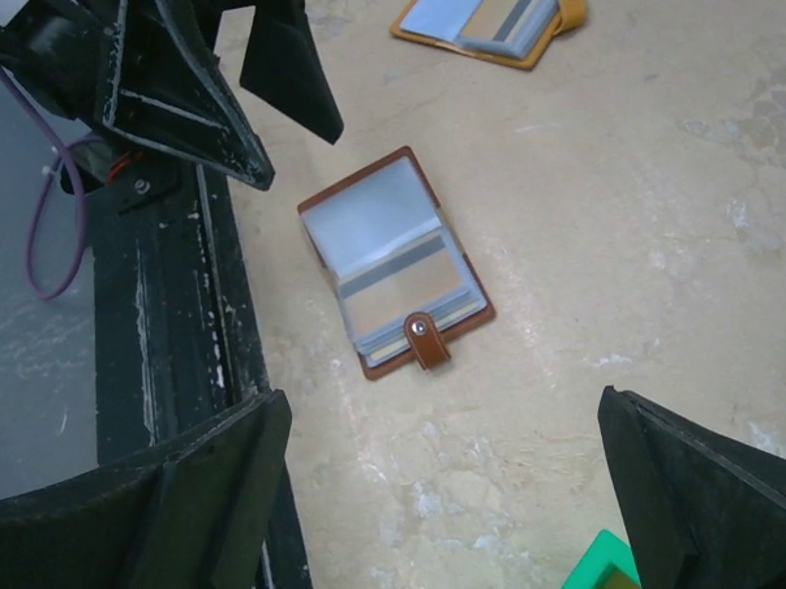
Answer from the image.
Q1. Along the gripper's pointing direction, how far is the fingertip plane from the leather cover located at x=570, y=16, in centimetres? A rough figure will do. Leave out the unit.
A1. 43

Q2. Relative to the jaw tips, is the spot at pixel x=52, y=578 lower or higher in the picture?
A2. lower

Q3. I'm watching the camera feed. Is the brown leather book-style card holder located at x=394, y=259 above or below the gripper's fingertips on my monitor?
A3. above

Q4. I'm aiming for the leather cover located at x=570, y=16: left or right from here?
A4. right

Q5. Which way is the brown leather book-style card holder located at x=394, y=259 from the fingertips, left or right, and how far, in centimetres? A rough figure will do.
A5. 4 left

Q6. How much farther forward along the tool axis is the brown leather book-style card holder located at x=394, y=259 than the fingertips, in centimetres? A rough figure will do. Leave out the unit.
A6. 24

